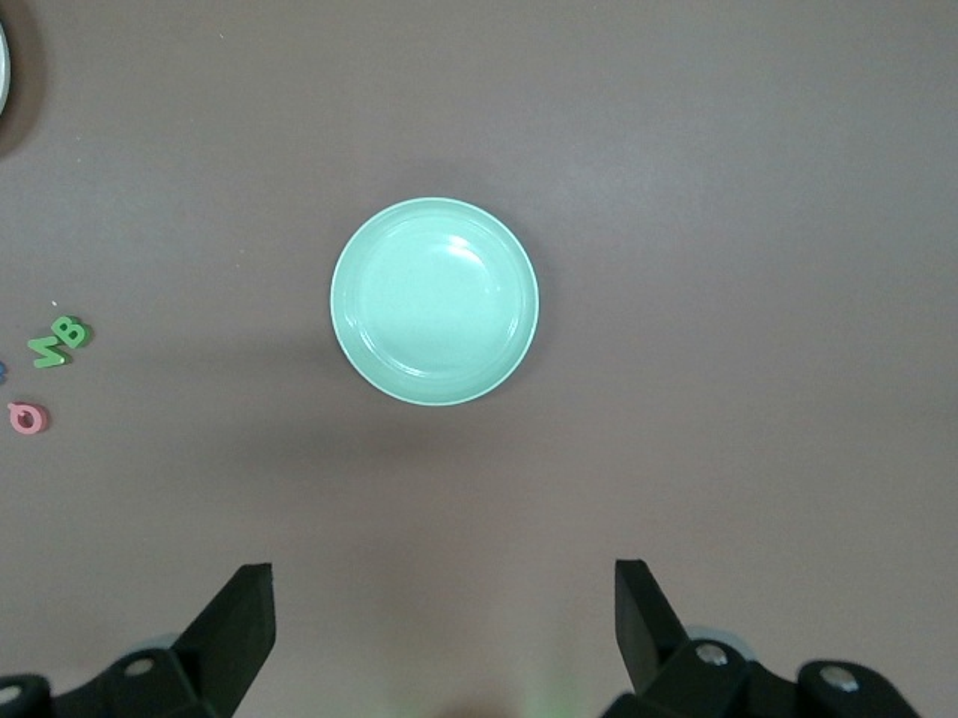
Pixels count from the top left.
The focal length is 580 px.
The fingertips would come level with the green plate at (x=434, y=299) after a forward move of 42 cm.
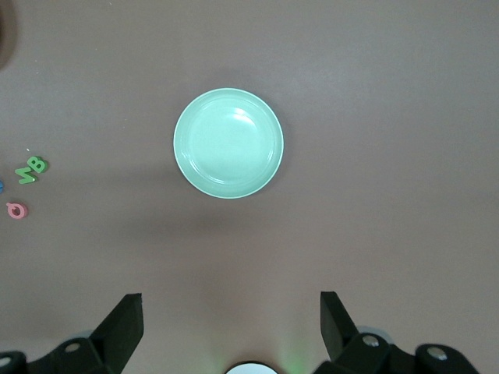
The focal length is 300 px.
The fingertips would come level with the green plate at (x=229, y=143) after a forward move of 41 cm.
